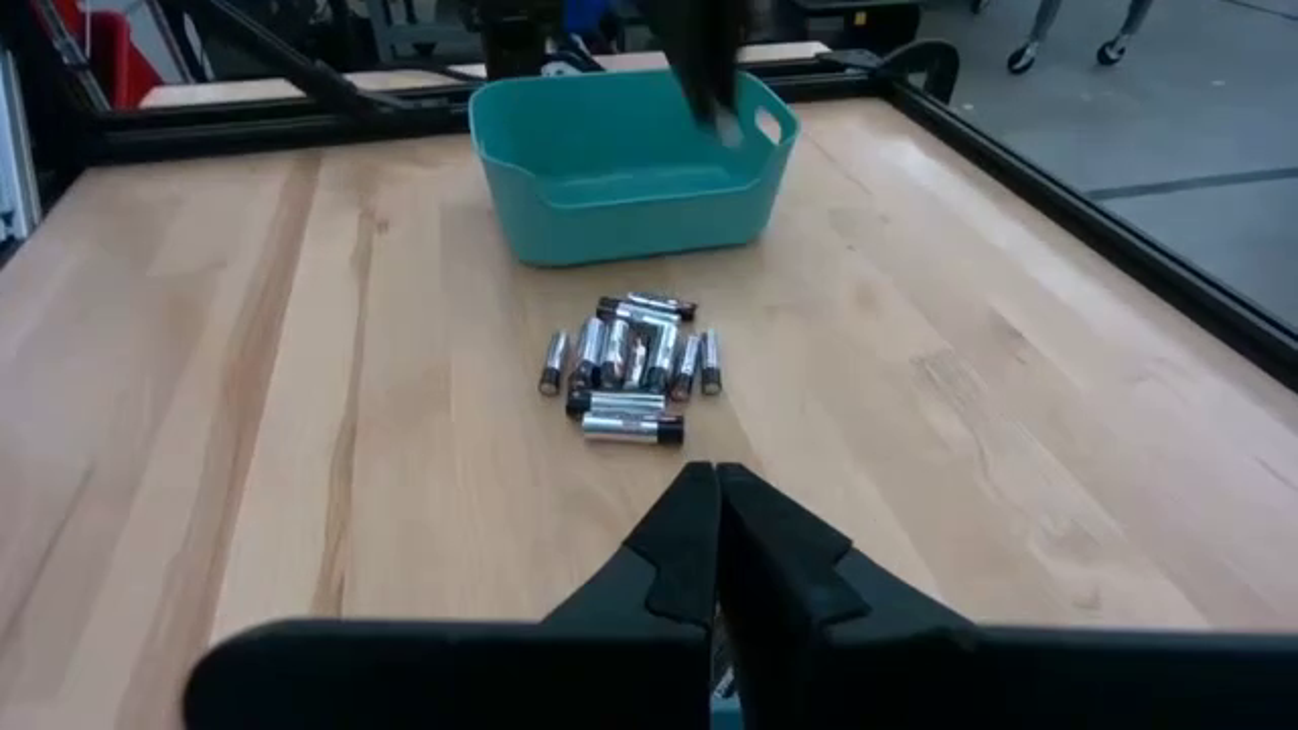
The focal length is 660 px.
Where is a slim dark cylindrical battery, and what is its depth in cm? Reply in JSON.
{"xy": [605, 426], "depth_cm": 31.7}
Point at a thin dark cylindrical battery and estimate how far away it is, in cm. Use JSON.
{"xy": [556, 353], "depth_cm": 35.8}
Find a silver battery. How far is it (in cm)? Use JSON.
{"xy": [615, 357], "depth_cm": 34.9}
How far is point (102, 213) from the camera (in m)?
0.474
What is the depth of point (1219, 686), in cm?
3.5
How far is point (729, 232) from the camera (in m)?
0.439
